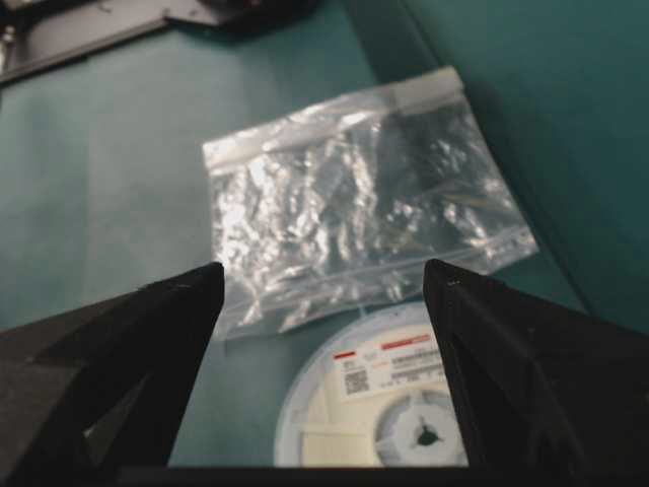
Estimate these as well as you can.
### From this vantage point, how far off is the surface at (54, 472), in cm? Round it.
The depth is 8 cm.

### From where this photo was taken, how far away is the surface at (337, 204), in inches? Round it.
Depth: 19 in.

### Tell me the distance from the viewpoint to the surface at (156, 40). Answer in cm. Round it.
Approximately 69 cm.

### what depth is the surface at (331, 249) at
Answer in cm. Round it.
46 cm or so.

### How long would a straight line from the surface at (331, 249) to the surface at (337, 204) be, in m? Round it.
That's roughly 0.04 m.

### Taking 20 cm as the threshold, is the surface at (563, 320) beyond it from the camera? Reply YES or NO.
NO

